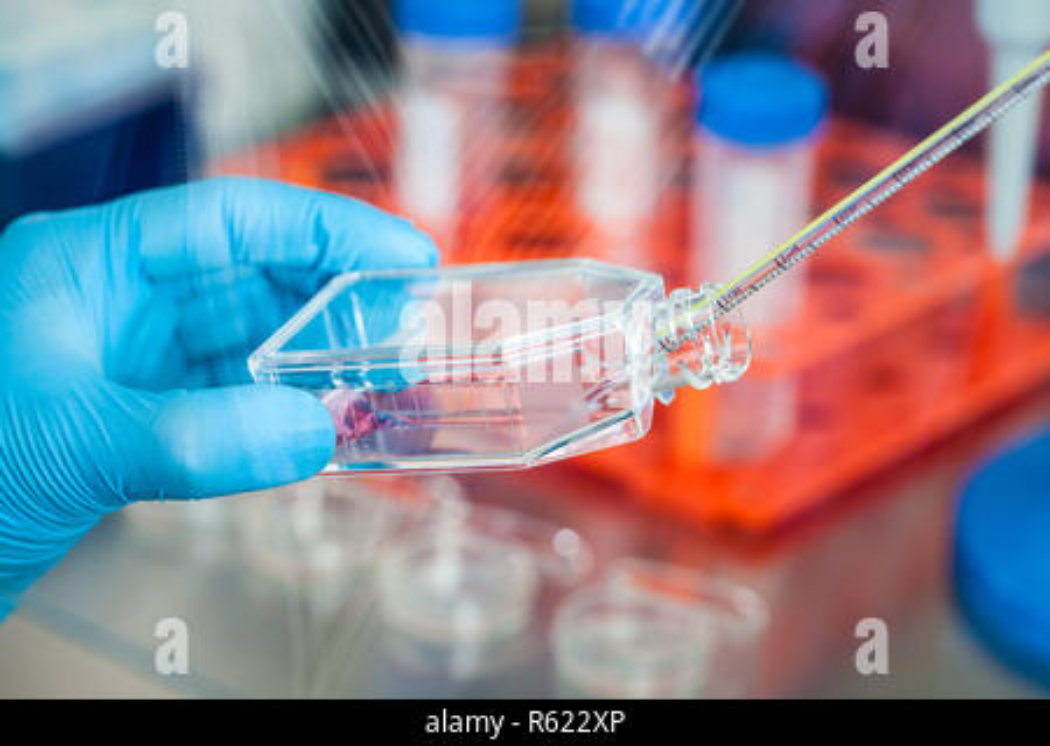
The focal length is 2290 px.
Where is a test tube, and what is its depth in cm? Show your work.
Pixel: (757, 217)
Opposite edges: (752, 455), (757, 54)
Apparent span = √((757 - 752)² + (455 - 54)²) = 401 px
True span ≈ 10.6 cm
Distance = focal length × true span / apparent span = 2290 × 10.6 / 401 = 60.5 cm
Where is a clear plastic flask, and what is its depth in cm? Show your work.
Pixel: (498, 362)
Opposite edges: (255, 376), (750, 343)
Apparent span = √((750 - 255)² + (376 - 343)²) = 496 px
True span ≈ 10.0 cm
Distance = focal length × true span / apparent span = 2290 × 10.0 / 496 = 46.2 cm
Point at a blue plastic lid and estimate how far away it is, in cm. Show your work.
Pixel: (761, 99)
Opposite edges: (701, 96), (827, 103)
Apparent span = √((827 - 701)² + (103 - 96)²) = 126 px
True span ≈ 3.2 cm
Distance = focal length × true span / apparent span = 2290 × 3.2 / 126 = 58.2 cm
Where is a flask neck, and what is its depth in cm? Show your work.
Pixel: (696, 343)
Opposite edges: (668, 402), (710, 283)
Apparent span = √((710 - 668)² + (402 - 283)²) = 126 px
True span ≈ 2.5 cm
Distance = focal length × true span / apparent span = 2290 × 2.5 / 126 = 45.4 cm
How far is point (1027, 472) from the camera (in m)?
0.608
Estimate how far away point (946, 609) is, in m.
0.597
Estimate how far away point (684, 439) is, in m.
0.612
